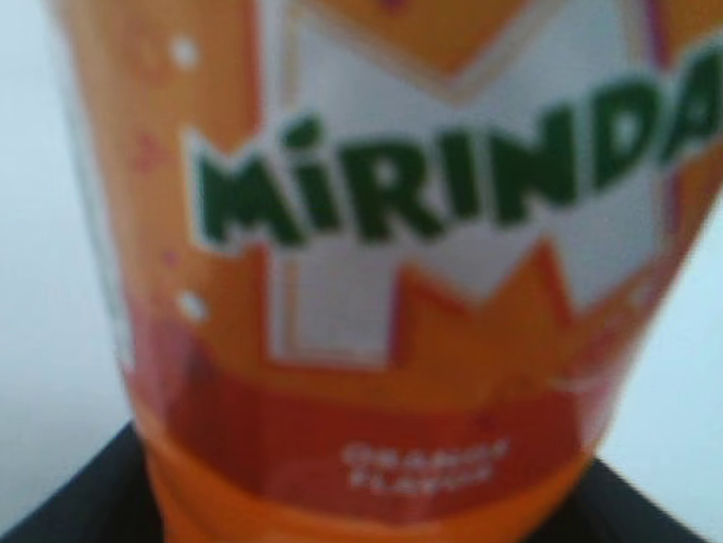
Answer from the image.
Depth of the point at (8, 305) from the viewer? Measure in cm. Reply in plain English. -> In camera coordinates, the point at (8, 305) has a depth of 21.2 centimetres.
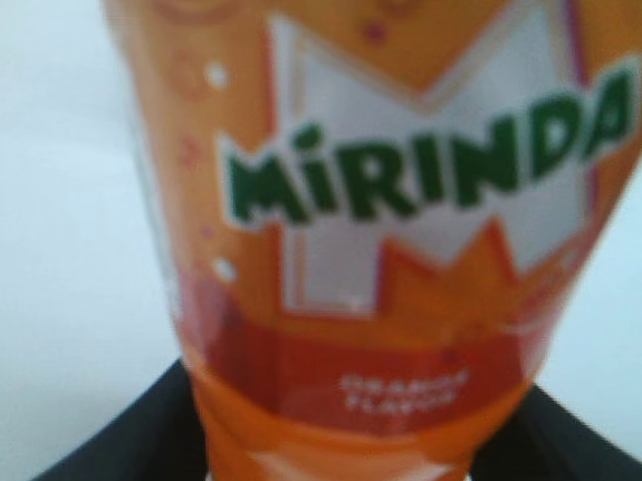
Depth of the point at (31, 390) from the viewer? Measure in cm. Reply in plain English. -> In camera coordinates, the point at (31, 390) has a depth of 17.8 centimetres.
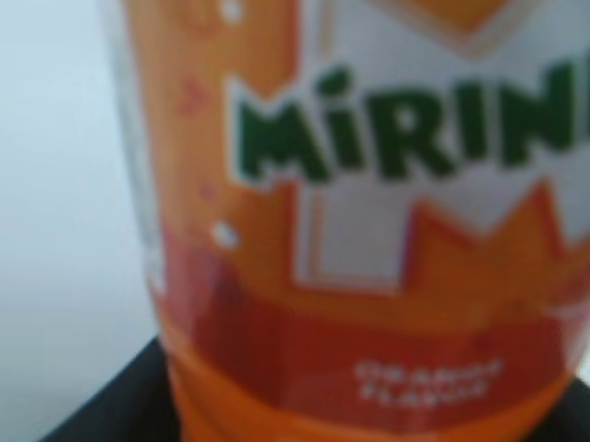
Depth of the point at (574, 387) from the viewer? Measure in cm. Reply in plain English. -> In camera coordinates, the point at (574, 387) has a depth of 9.5 centimetres.
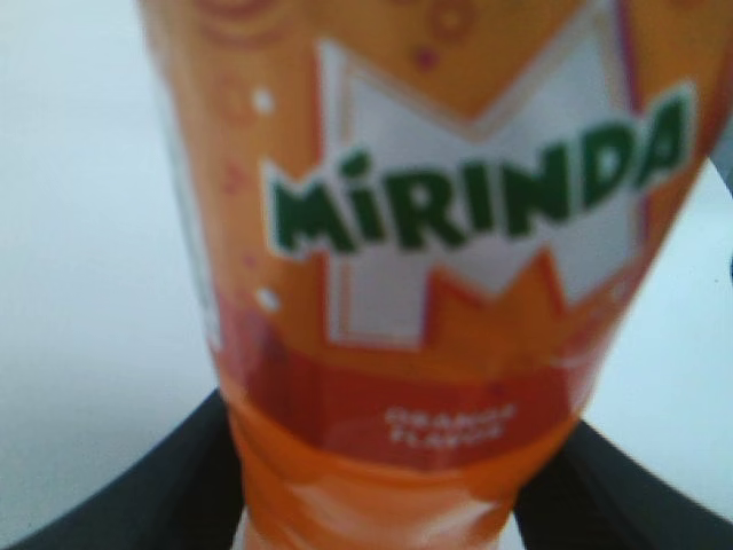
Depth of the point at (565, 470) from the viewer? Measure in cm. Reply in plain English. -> In camera coordinates, the point at (565, 470) has a depth of 8.9 centimetres.
